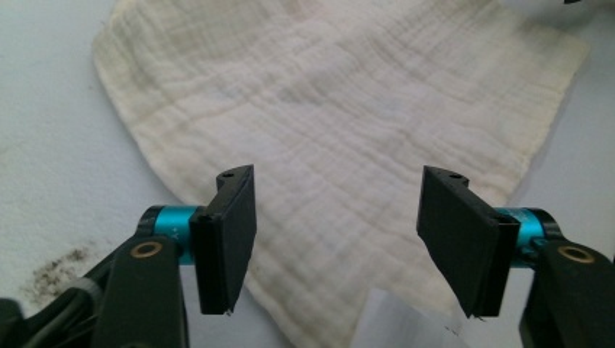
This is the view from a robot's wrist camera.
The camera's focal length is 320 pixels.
Prompt: Pixel (292, 257) is it farther from camera than pixel (235, 196)? Answer yes or no.
Response: yes

Prompt: Guess how far pixel (483, 251) is from the lens. Use cm.
Response: 7.0 centimetres

Prompt: Say whether pixel (42, 210) is located less than 9.4 centimetres from the camera that shot this. Answer yes or no.
Response: no

Prompt: Check whether pixel (489, 328) lies at a greater depth than pixel (211, 152). Answer yes or no.
Response: no

Prompt: In this image, is pixel (549, 171) over 40 centimetres away from the camera? Answer yes or no.
Response: no

Prompt: Using depth, how far is pixel (292, 257) from pixel (42, 210) (cm)?
Response: 10.8 centimetres

